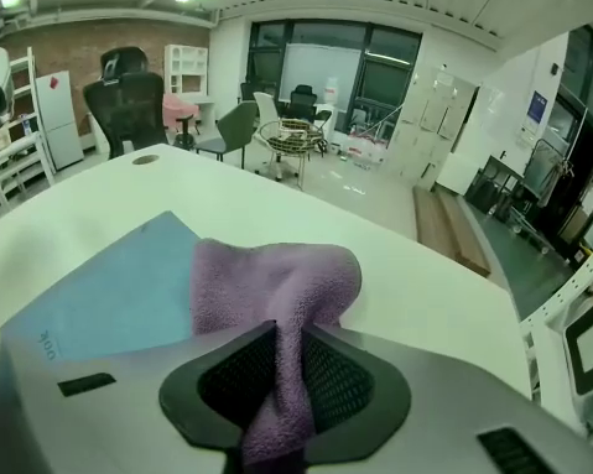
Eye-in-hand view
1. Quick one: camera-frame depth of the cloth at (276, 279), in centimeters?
12.4
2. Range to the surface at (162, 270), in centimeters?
12.7
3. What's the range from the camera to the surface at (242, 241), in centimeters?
18.1
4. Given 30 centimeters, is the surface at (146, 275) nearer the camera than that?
yep
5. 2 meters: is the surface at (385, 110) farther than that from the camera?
yep
